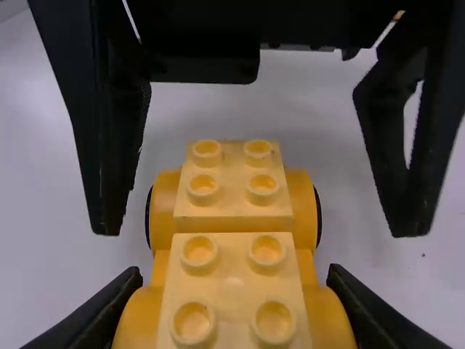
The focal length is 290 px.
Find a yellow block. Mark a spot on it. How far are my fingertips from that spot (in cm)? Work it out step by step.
Where the fingertips would meet: pixel (235, 282), depth ≈ 9.5 cm
Yellow block: pixel (233, 294), depth ≈ 6.5 cm
Forward = object depth - fingertip depth = 6.5 - 9.5 = -3.0 cm
Right of the fingertips ≈ -0.1 cm
Down from the fingertips ≈ -0.8 cm
Straight-line distance = √(forward² + right² + down²) = √((-3.0)² + (-0.1)² + (-0.8)²) = 3.1 cm
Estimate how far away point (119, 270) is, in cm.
11.2
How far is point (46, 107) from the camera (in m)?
0.19
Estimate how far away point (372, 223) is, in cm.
13.0
